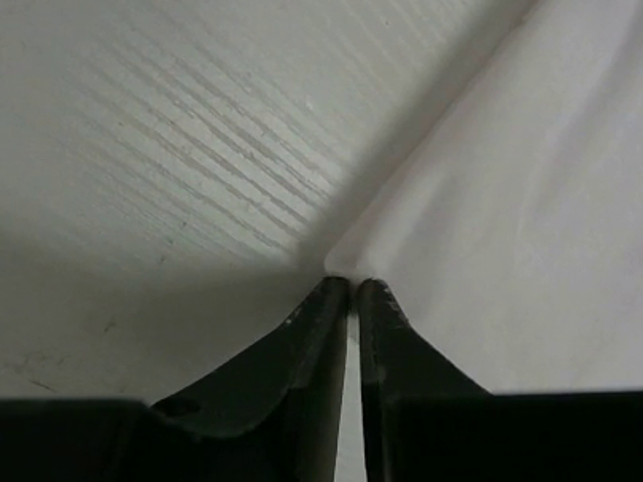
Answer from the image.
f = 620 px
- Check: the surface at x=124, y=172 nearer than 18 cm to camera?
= Yep.
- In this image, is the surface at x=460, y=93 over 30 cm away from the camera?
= Nope.
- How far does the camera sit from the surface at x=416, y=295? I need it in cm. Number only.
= 16.6
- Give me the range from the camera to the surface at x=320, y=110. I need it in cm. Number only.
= 14.6
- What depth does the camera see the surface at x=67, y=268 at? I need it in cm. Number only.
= 12.5
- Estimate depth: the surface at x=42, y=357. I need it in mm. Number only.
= 125
